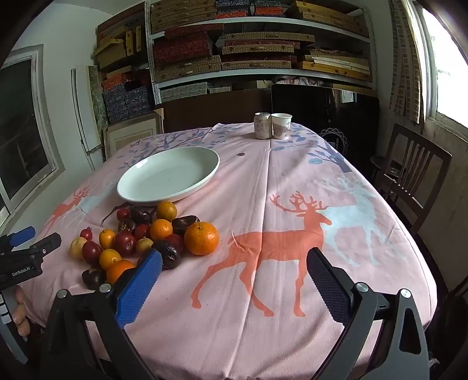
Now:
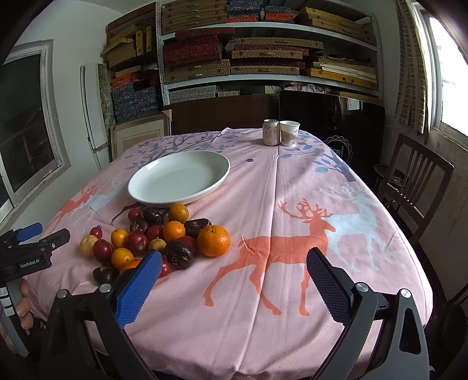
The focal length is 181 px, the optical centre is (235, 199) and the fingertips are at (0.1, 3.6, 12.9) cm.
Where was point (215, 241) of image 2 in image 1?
[202, 239]
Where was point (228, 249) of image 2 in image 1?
[216, 246]
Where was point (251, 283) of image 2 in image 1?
[241, 282]
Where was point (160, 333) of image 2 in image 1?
[147, 336]
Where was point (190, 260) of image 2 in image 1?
[177, 259]
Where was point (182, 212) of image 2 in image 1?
[170, 210]
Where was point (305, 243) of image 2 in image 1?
[300, 237]
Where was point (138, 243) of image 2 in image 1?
[125, 243]
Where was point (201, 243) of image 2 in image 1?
[188, 241]
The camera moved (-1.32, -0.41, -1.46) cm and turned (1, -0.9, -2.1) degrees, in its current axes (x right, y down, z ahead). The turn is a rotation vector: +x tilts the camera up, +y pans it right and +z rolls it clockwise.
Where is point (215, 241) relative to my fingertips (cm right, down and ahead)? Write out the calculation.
Match in image 1: (202, 239)
Lens distortion: small
Corrected for the turn = (202, 239) rotated by (-1, 0.9, 2.1) degrees = (203, 241)
Shift in x = 203 - 215 = -12 px
Pixels from centre = 203 - 235 = -32 px
Depth = (focal length · move right - pixels from centre · move ahead) / shift = (181 · (-1.32) - (-32) · (-1.46)) / (-12) = (-238.92 - 46.72) / (-12) = -285.64 / (-12) = 23.8 cm
Right of the camera ≈ -2.7 cm
Down from the camera ≈ 5.8 cm
Offset = (right, down, depth) - fingertips = (-2.7, 5.8, 23.8) - (0.1, 3.6, 12.9) = (-2.8, 2.2, 10.9) cm
Would the fingertips close on that exact spot? no
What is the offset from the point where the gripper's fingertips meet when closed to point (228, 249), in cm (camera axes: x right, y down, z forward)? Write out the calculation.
Match in image 1: (216, 246)
Lens distortion: small
Corrected for the turn = (216, 246) rotated by (-1, 0.9, 2.1) degrees = (217, 249)
Shift in x = 217 - 228 = -11 px
Pixels from centre = 217 - 235 = -18 px
Depth = (focal length · move right - pixels from centre · move ahead) / shift = (181 · (-1.32) - (-18) · (-1.46)) / (-11) = (-238.92 - 26.28) / (-11) = -265.2 / (-11) = 24.1 cm
Right of the camera ≈ -1.0 cm
Down from the camera ≈ 6.9 cm
Offset = (right, down, depth) - fingertips = (-1.0, 6.9, 24.1) - (0.1, 3.6, 12.9) = (-1.1, 3.3, 11.2) cm
Would the fingertips close on that exact spot? no
